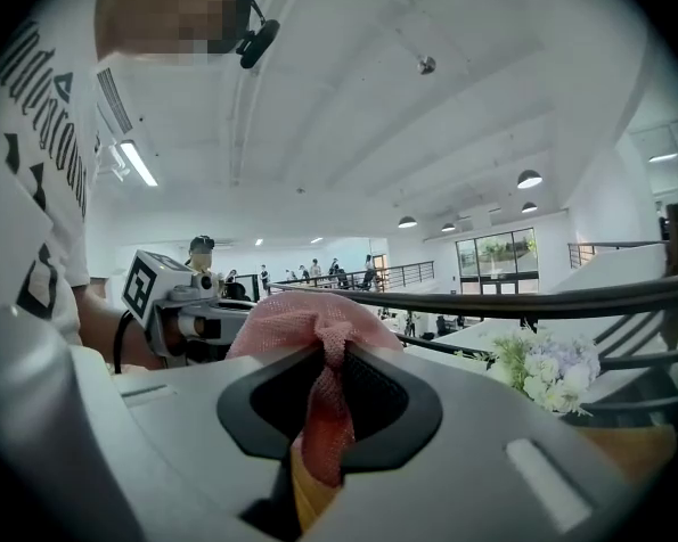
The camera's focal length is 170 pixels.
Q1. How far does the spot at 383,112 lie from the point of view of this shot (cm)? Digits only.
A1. 218.2

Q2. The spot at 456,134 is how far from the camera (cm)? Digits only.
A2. 257.9

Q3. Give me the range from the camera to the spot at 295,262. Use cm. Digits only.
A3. 586.2

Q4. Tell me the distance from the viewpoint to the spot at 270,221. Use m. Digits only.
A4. 4.145

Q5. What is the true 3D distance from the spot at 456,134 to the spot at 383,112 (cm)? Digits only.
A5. 178.8

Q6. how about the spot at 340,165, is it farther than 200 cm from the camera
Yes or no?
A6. Yes.

